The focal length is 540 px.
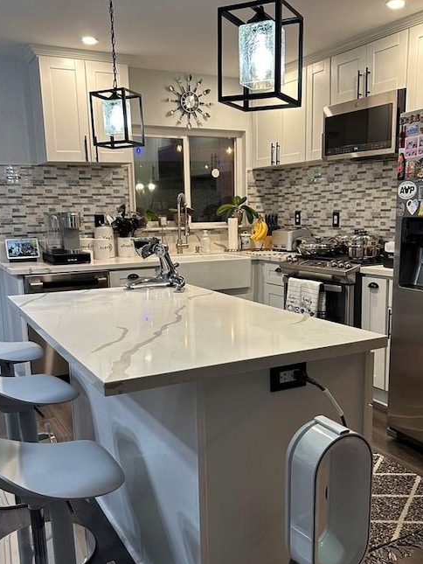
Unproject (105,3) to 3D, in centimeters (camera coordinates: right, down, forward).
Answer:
(-63, -164, 333)

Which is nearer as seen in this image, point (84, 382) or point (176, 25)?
point (84, 382)

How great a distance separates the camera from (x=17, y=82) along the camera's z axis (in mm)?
4536

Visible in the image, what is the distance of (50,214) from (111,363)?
349cm

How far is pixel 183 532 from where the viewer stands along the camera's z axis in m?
1.68

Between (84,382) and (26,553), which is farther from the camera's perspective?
(84,382)

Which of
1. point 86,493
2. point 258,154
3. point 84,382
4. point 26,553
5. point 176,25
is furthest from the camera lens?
point 258,154

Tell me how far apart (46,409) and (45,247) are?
1453mm

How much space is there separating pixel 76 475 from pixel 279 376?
25.6 inches

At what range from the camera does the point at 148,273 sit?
4504 mm

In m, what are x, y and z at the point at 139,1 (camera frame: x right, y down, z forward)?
(-0.42, -1.63, 3.29)

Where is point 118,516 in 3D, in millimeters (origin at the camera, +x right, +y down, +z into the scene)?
(-412, 1036, 2344)

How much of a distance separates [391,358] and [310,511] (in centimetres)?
199

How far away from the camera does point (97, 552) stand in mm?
2204

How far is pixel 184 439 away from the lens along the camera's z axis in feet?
5.30

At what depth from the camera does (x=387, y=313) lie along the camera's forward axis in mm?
3526

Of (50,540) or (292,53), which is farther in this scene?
(292,53)

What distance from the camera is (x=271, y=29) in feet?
5.09

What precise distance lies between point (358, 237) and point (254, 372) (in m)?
2.97

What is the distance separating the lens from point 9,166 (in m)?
4.55

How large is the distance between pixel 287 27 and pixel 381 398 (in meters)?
2.59

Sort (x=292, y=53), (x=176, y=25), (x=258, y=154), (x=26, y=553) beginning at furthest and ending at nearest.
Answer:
(x=258, y=154)
(x=292, y=53)
(x=176, y=25)
(x=26, y=553)

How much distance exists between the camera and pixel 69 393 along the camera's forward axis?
208 cm
